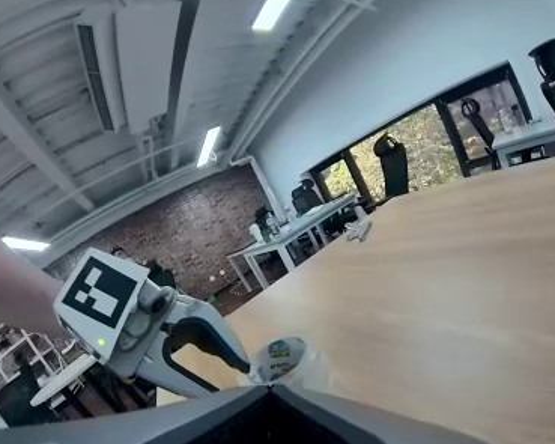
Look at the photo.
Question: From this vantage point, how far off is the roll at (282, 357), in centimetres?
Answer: around 26.0 cm

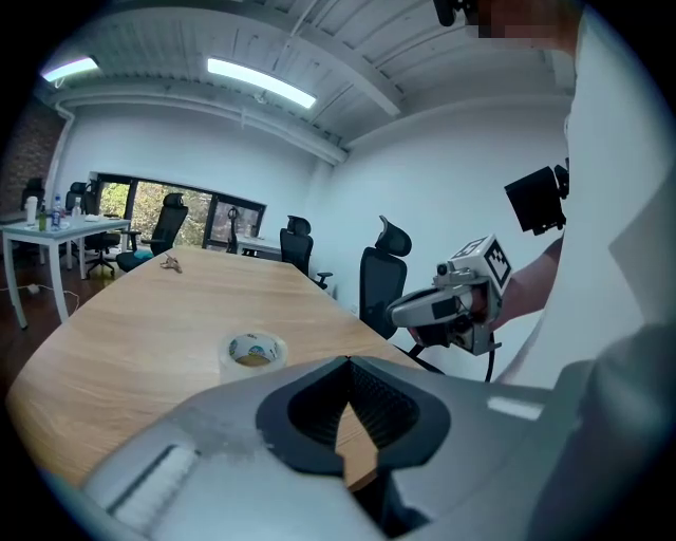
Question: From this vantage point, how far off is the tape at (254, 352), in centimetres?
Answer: around 21.7 cm

